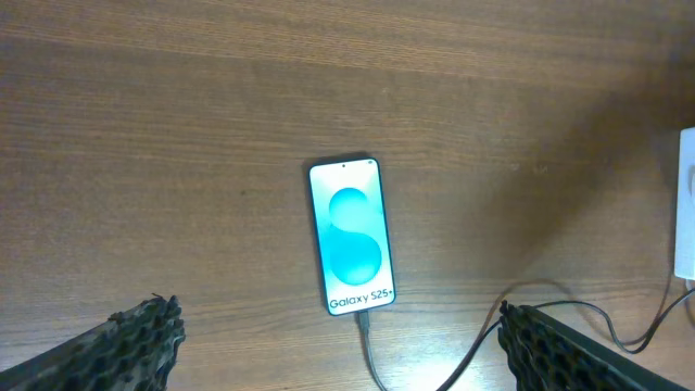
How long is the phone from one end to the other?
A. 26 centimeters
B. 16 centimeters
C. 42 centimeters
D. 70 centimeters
B
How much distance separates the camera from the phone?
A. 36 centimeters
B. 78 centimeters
A
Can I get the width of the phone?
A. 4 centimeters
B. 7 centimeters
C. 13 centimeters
B
